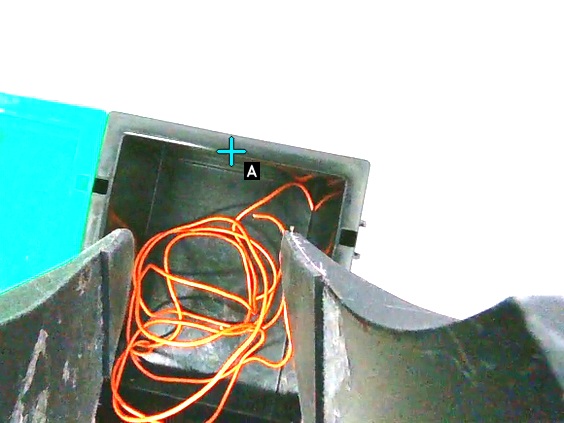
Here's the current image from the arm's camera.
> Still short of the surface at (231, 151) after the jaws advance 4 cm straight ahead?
Yes
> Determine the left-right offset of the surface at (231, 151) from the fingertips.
1 cm right
